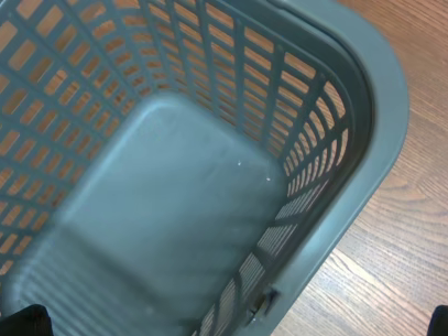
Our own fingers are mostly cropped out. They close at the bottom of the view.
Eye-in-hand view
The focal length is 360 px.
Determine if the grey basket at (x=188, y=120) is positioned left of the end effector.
Yes.
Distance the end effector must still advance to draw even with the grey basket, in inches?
16 in.
